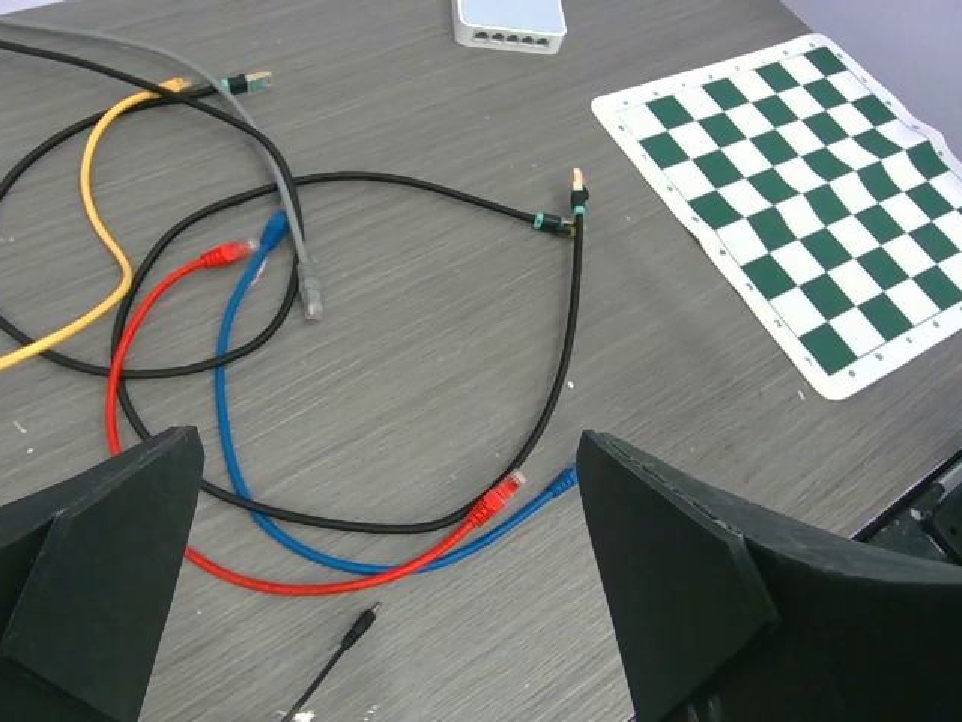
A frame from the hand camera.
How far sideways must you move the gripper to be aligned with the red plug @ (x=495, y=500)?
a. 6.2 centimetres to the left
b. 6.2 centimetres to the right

b.

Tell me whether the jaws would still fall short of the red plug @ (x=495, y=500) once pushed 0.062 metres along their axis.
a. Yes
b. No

a.

